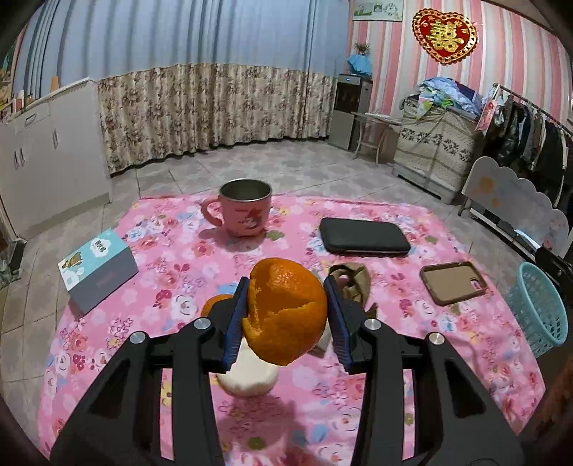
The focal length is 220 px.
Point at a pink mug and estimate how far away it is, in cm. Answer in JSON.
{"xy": [245, 208], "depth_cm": 29.7}
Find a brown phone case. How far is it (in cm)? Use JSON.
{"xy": [453, 283], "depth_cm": 28.0}
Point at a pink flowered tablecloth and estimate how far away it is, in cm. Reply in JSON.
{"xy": [172, 251], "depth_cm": 29.6}
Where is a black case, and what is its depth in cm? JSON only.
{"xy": [364, 242], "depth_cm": 33.5}
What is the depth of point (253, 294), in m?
0.095
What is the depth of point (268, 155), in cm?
216.7
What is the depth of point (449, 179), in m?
1.639
